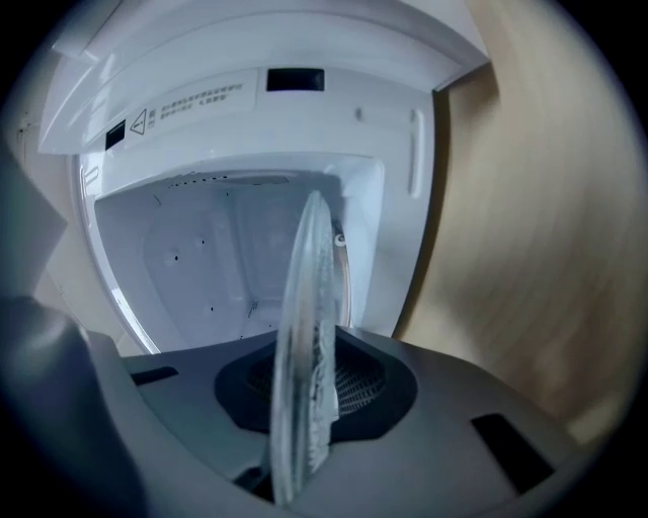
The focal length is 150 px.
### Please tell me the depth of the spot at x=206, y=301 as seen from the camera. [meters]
0.211 meters.

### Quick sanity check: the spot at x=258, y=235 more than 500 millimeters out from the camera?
no

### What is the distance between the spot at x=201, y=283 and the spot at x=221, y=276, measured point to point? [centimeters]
Roughly 5.1 centimeters.

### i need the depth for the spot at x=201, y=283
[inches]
About 8.1 inches.

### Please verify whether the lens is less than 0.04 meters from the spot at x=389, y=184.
no

